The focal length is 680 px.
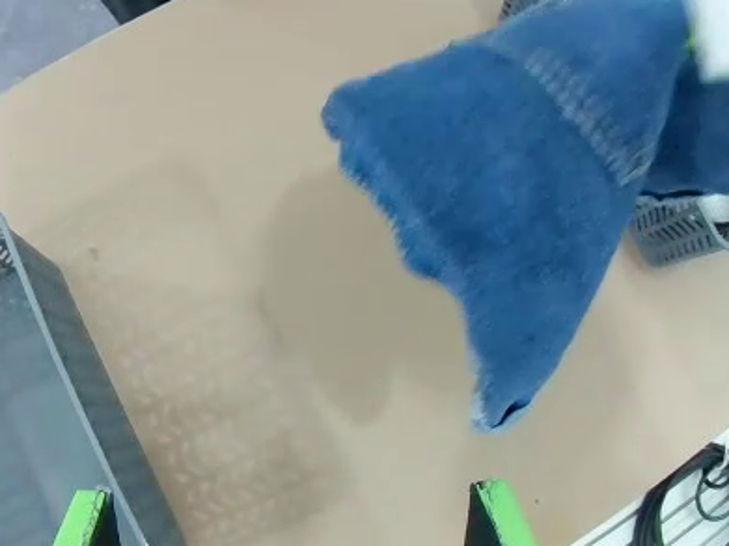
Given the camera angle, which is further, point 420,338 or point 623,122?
point 420,338

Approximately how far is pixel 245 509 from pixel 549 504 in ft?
0.822

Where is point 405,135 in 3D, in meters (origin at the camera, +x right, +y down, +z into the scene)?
(0.013, -0.044, 0.211)

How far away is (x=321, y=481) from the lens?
1.694 ft

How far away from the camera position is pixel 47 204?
21.15 inches

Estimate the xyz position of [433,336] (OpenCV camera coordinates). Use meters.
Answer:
(0.056, 0.051, 0.544)

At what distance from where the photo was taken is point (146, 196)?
54.5 cm

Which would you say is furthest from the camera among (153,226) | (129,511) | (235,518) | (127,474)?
(153,226)

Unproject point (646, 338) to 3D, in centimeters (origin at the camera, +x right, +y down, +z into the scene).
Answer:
(25.0, 5.6, 56.1)

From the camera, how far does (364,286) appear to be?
0.547 m

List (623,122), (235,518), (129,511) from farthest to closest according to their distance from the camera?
1. (235,518)
2. (129,511)
3. (623,122)

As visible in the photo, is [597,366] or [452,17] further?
[452,17]

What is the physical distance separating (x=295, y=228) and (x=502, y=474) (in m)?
0.264

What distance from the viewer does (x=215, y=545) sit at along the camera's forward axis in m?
0.500

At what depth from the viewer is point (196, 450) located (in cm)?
51.2

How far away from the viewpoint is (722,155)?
0.263 meters

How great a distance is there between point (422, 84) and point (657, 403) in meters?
0.449

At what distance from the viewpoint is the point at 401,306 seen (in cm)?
54.7

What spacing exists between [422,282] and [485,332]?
0.338 metres

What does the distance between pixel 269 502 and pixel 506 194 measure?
38.6cm

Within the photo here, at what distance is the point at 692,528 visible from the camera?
2.197ft

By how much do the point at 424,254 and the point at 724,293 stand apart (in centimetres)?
48.9

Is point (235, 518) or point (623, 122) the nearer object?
point (623, 122)
